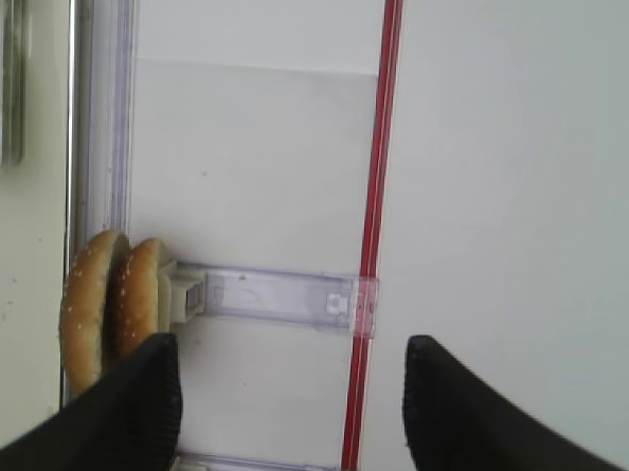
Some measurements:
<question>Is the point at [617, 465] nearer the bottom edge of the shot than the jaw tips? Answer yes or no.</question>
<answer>Yes</answer>
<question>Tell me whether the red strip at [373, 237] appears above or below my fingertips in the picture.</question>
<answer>Above</answer>
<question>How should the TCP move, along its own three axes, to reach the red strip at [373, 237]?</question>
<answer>Right 0.052 m, down 0.049 m and forward 0.203 m</answer>
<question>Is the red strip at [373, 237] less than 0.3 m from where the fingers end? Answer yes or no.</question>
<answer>Yes</answer>
